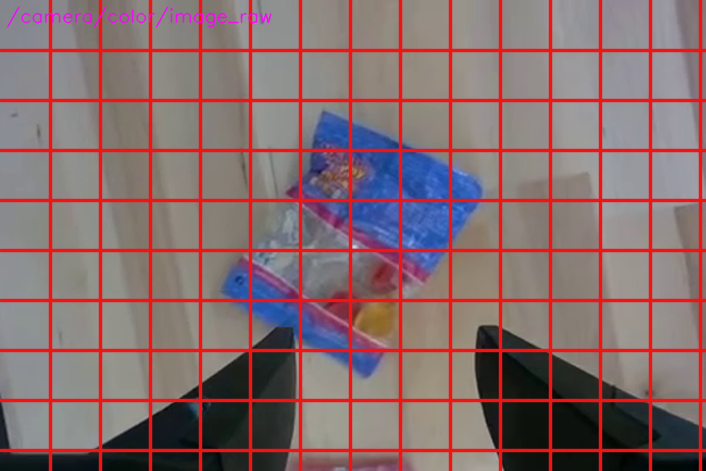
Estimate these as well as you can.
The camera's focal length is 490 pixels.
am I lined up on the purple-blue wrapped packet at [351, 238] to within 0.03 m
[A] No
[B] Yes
[B] Yes
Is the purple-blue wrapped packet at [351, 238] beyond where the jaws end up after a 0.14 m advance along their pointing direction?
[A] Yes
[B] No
[B] No
